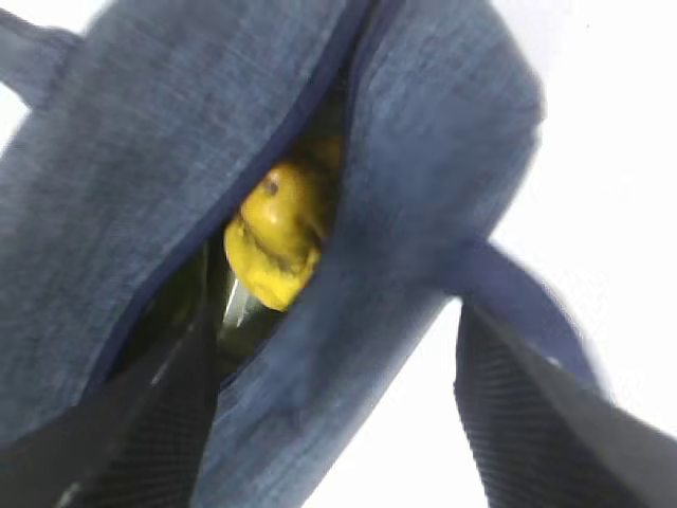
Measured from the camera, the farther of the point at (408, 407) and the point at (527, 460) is the point at (408, 407).
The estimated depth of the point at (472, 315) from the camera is 0.112m.
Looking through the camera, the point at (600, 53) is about 0.285m away.
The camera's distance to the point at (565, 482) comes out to 0.069m.
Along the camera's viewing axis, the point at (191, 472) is 0.103m out.
